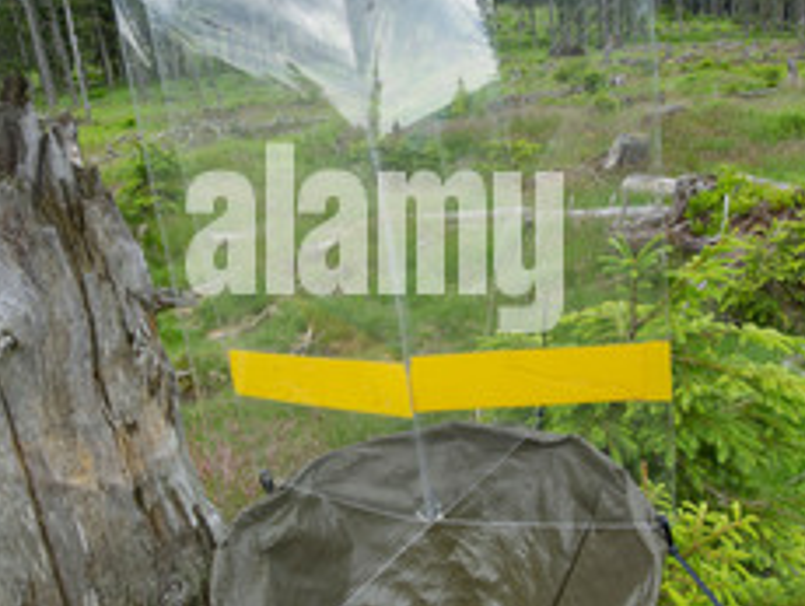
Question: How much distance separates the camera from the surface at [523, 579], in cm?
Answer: 84.2cm

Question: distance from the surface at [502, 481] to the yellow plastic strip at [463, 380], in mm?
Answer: 147mm

